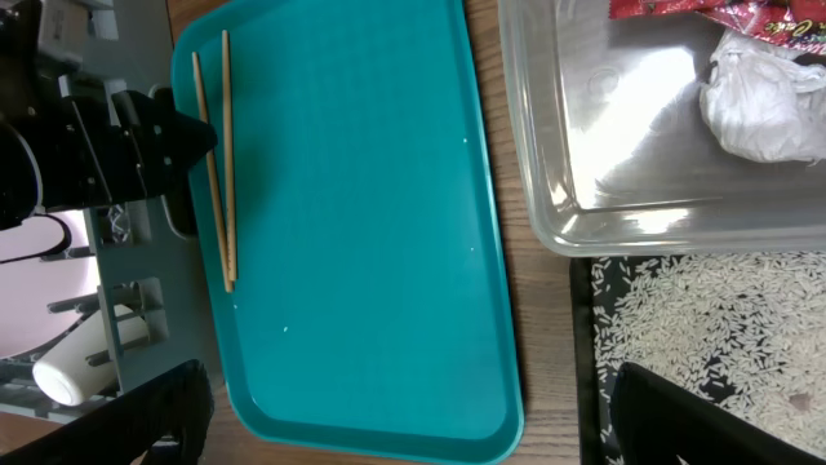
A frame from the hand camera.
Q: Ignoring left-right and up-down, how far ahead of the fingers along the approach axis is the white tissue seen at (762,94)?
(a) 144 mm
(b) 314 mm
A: a
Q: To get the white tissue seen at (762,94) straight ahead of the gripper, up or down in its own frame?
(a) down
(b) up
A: b
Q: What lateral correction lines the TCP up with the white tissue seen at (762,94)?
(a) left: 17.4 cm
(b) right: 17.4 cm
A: b
